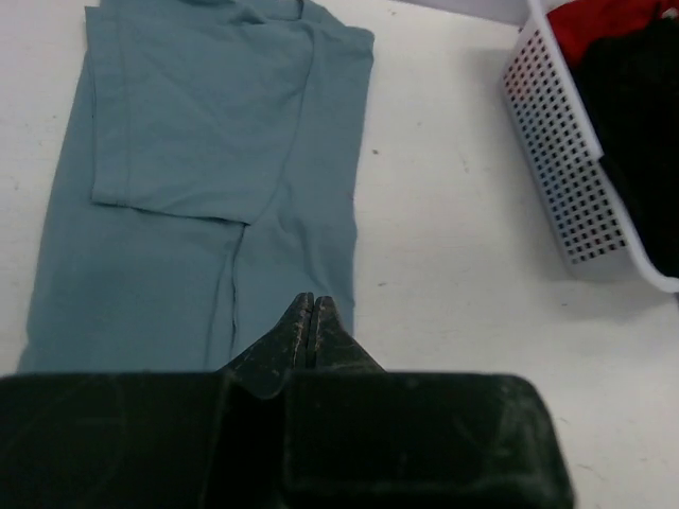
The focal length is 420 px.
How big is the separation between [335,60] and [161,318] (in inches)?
12.43

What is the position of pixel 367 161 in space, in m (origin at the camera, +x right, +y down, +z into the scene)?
(0.037, -0.099, 0.425)

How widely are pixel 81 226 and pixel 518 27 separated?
61.5 centimetres

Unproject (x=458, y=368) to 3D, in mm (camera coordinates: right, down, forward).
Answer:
(119, 103, 389)

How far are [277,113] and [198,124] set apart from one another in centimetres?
7.6

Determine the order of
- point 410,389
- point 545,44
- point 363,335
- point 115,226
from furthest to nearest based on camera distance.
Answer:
point 545,44 → point 363,335 → point 115,226 → point 410,389

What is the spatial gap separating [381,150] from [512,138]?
0.627 ft

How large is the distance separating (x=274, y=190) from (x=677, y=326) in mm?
519

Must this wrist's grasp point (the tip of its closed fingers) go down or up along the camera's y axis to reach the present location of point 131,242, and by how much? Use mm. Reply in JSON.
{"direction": "up", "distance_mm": 29}

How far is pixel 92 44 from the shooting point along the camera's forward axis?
0.357 metres

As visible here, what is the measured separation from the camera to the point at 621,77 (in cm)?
43.6

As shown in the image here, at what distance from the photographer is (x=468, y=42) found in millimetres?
540

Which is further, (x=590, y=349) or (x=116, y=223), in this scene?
(x=590, y=349)

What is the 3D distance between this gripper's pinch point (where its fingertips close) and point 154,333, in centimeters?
20.6

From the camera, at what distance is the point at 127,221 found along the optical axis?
1.066 feet

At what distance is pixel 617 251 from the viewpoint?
0.389m

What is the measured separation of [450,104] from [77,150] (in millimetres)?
393

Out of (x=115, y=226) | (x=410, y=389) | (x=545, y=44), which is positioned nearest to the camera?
(x=410, y=389)

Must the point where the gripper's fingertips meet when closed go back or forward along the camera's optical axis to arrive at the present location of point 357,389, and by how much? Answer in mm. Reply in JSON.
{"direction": "back", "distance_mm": 115}

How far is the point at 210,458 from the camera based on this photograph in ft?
0.123

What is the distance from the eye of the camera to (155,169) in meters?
0.343

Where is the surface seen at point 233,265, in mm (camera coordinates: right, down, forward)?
(-80, 6, 343)

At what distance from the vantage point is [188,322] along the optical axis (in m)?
0.318

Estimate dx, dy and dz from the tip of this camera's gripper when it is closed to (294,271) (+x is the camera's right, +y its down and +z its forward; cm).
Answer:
(-2.7, -0.5, 21.0)

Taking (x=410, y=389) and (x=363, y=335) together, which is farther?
(x=363, y=335)

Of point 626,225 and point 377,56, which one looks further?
point 377,56

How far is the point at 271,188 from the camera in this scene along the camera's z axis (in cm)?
37.6
